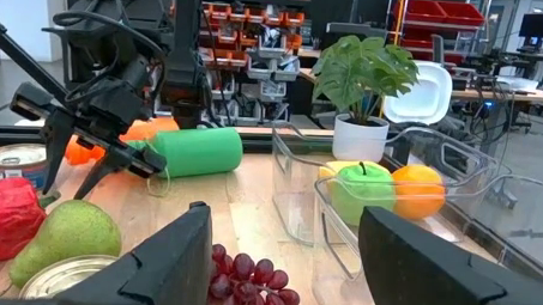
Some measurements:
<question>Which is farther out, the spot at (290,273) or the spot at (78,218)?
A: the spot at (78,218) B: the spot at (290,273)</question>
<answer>B</answer>
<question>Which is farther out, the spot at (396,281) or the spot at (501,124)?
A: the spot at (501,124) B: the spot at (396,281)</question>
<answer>A</answer>
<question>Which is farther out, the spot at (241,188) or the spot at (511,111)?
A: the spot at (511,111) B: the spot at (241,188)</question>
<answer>A</answer>
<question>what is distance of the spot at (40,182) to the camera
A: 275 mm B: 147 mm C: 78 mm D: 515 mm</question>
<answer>D</answer>
